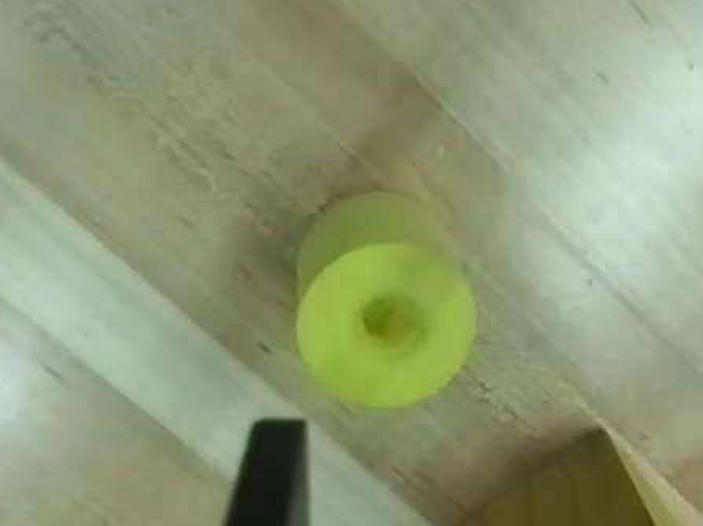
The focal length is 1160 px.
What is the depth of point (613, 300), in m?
0.29
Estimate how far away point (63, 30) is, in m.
0.25
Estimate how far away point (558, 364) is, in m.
0.29
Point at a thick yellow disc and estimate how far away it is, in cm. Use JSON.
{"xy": [384, 289], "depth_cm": 23.7}
